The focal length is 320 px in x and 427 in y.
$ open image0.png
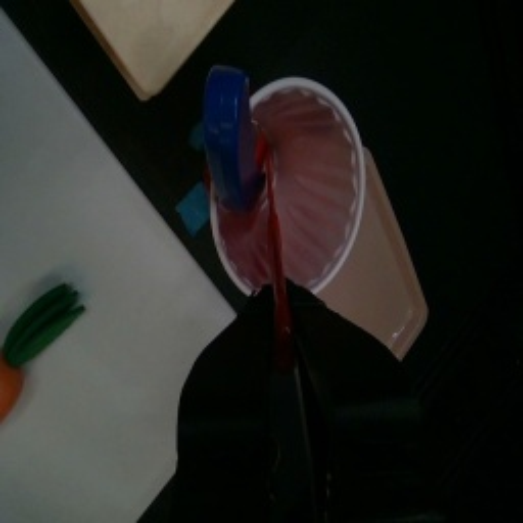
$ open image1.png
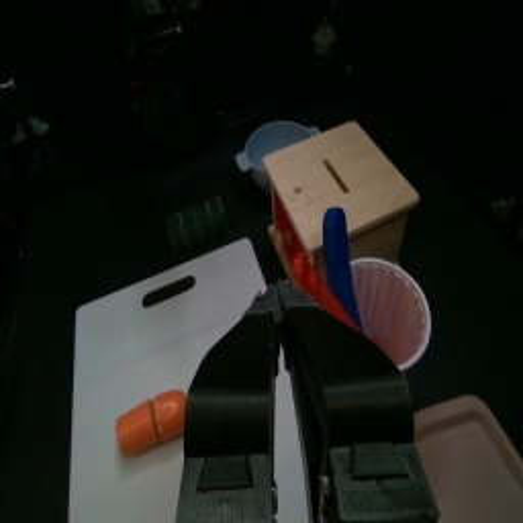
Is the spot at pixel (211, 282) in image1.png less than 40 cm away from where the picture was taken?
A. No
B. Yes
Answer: A
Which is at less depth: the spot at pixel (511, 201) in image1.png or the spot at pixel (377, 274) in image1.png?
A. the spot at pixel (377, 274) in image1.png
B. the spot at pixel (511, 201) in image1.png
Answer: A
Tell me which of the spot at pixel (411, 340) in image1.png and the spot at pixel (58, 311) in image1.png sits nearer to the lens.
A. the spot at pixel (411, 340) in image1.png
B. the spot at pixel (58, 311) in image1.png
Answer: A
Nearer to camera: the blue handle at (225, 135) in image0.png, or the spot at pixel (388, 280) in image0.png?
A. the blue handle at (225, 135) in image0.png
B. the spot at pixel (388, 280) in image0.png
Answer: A
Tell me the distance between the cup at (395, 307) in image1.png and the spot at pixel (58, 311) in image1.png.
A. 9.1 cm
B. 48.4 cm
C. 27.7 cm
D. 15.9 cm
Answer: B
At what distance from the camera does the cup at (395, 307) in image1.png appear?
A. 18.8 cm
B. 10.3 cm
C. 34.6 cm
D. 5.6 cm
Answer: C
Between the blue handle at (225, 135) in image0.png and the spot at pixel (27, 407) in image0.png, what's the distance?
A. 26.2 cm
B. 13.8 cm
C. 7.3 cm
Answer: A
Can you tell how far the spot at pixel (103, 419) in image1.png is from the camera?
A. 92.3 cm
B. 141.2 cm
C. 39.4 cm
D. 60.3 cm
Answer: C
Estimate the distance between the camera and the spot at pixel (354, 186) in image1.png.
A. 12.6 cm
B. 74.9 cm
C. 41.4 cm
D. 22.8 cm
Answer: C
